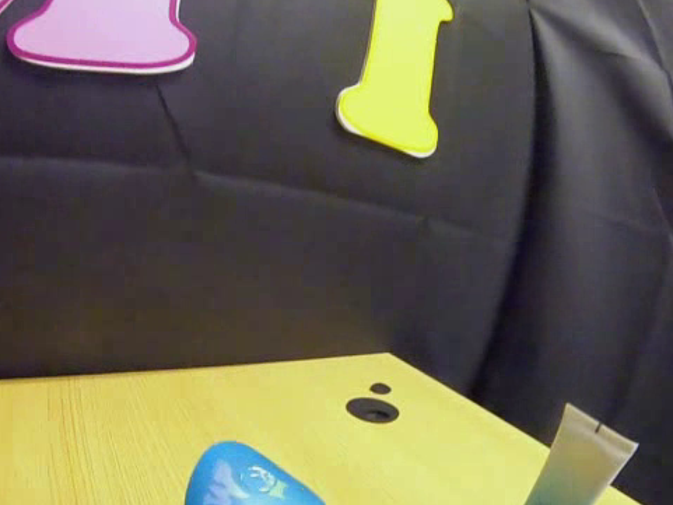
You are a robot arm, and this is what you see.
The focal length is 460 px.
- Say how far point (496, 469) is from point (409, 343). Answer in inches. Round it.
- 11 in
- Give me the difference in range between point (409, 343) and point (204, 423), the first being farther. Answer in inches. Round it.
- 10 in
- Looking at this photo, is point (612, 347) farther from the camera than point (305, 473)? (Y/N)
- Y
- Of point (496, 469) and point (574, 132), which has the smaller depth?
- point (496, 469)
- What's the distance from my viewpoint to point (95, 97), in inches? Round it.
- 12 in
